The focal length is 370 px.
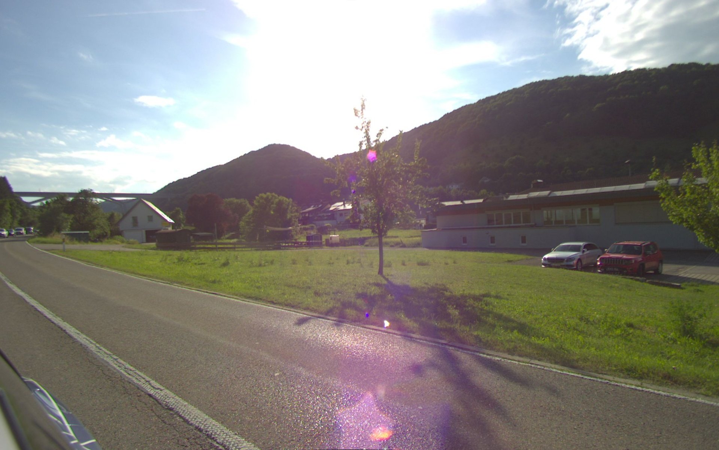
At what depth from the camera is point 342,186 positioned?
588 inches

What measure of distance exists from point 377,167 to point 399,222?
2398 millimetres

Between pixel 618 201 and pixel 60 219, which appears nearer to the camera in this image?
pixel 618 201

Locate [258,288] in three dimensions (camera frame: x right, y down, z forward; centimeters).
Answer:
(-284, 186, 1116)

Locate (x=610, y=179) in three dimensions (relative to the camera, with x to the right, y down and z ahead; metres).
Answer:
(36.94, -6.25, 53.89)

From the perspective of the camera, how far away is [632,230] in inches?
1201

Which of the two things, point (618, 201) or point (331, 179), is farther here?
point (618, 201)

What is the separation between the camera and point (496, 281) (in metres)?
13.6

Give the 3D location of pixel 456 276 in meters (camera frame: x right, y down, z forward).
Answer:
(4.08, 2.05, 14.84)

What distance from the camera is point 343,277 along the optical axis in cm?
1341

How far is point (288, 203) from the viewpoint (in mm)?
69179

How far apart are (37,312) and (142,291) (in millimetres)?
2173

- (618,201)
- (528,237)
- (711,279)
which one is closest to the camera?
(711,279)

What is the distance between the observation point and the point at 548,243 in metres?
34.2

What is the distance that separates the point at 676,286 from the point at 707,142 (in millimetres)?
8877

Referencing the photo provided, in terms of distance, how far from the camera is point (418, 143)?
15.5 metres

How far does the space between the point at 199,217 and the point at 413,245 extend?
164ft

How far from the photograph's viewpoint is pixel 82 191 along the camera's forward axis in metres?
59.6

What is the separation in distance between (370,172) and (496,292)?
20.5 ft

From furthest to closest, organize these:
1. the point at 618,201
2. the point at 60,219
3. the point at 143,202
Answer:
the point at 143,202 → the point at 60,219 → the point at 618,201

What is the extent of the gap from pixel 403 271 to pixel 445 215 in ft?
95.3

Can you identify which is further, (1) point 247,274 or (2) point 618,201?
(2) point 618,201

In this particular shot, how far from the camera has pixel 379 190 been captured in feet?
45.7
